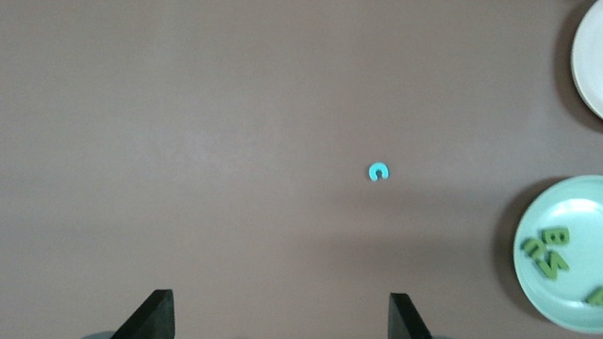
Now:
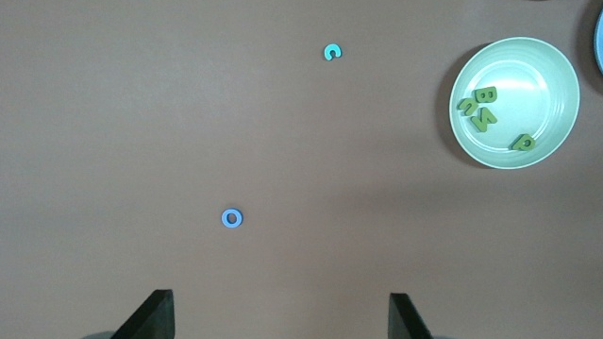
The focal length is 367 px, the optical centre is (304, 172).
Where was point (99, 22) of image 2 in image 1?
[119, 113]
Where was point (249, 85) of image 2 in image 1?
[279, 199]
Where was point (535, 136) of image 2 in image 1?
out of view
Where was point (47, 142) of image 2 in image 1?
[34, 239]
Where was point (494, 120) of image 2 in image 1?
[566, 267]
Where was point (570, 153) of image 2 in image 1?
out of view
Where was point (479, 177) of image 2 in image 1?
[546, 334]
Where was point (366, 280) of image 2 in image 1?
out of view
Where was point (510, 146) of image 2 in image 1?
[584, 301]
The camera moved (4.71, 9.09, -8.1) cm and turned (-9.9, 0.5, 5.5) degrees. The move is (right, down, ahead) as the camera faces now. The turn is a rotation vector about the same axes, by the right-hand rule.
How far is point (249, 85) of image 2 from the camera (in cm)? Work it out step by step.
Same point in image 1: (279, 199)
Lens distortion: small
Corrected for the turn = (279, 199) rotated by (9.9, -0.5, -5.5) degrees = (275, 138)
Disparity in y = 138 - 85 = 53 px
Pixels from centre = 138 - 172 = -34 px
Depth = (focal length · move down - pixels from centre · move ahead) / disparity = (367 · 9.09 - (-34) · (-8.1)) / 53 = (3336.03 - 275.4) / 53 = 3060.63 / 53 = 57.7 cm
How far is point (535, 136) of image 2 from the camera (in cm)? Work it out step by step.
Same point in image 1: out of view, so can't triangulate
Estimated depth ≈ 57.9 cm
